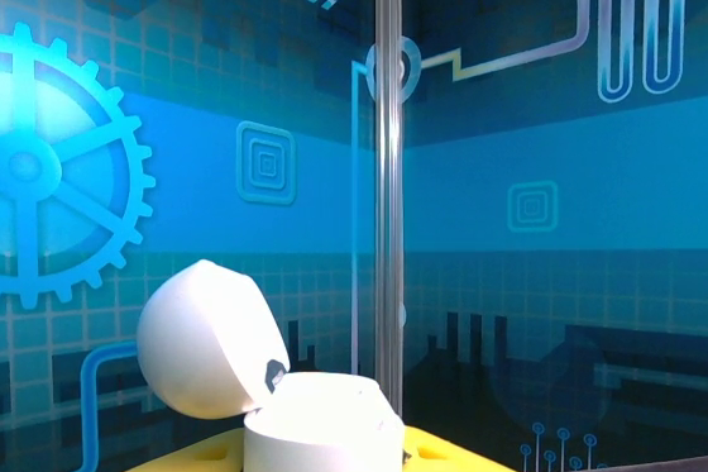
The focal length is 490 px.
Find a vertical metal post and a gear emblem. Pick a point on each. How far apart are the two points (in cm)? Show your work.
Vertical metal post: at (393, 284), depth ≈ 91.3 cm
Gear emblem: at (23, 144), depth ≈ 50.3 cm
Difference in the image plane ≈ 47.2 cm
Depth difference = 91.3 - 50.3 = 41.0 cm
Straight-line distance = sqrt(difference in the image plane^2 + depth difference^2) = sqrt(47.2^2 + 41.0^2) = 62.5 cm
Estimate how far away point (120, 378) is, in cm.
58.0
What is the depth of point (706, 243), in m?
0.609
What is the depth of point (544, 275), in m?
0.746
